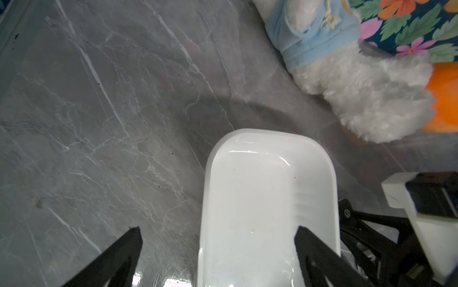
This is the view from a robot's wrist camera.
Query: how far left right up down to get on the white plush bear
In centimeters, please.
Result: 16.7 centimetres to the right, 5.7 centimetres up
